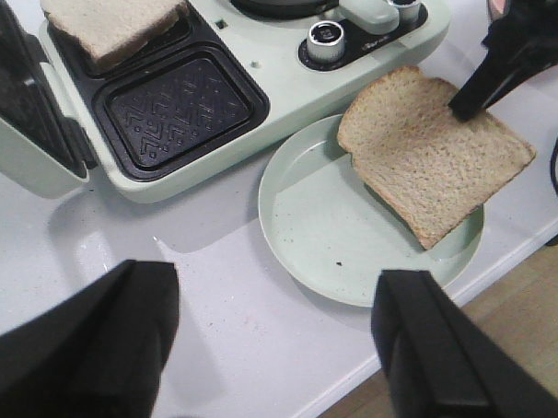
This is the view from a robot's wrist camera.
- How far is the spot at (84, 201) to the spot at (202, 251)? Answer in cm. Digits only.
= 12.7
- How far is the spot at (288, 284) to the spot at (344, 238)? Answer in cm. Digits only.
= 6.0
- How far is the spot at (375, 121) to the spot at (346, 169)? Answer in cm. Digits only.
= 5.1
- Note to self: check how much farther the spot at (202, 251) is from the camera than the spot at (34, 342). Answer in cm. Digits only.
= 31.4
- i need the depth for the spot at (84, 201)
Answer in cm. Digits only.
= 42.1
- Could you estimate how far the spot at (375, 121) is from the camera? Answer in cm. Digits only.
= 38.3
